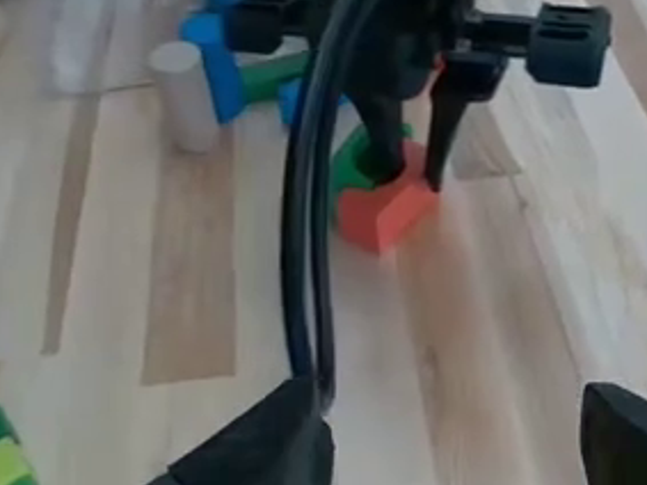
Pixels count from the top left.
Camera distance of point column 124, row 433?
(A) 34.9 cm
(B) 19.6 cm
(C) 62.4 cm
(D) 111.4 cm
A
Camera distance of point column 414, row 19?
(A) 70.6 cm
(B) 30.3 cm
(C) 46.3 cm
B
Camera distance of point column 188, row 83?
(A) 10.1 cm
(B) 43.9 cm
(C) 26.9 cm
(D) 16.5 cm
B
